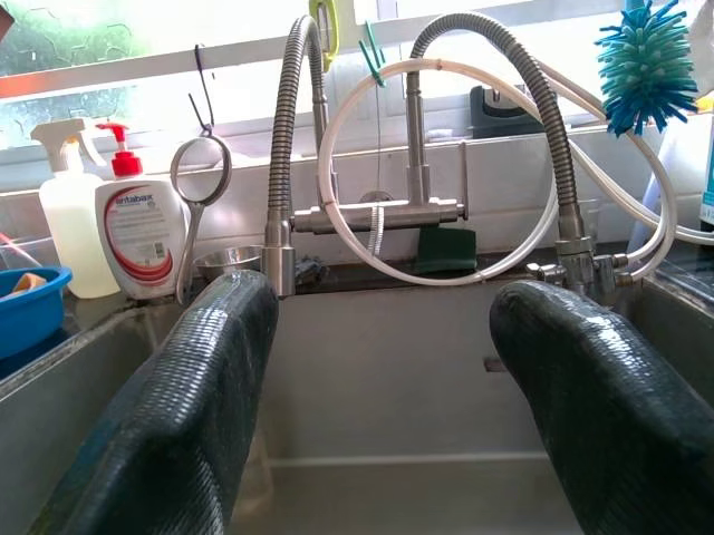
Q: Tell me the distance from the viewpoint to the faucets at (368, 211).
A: 0.451 metres
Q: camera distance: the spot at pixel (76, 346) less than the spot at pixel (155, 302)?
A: yes
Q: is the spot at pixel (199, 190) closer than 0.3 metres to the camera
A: no
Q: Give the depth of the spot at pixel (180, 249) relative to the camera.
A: 0.489 metres
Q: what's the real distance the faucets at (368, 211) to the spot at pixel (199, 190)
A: 0.199 metres
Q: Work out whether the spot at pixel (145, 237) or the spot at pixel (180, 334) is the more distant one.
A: the spot at pixel (145, 237)
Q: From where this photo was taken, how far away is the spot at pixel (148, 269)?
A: 0.482 metres
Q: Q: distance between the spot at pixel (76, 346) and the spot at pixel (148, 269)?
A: 0.109 metres
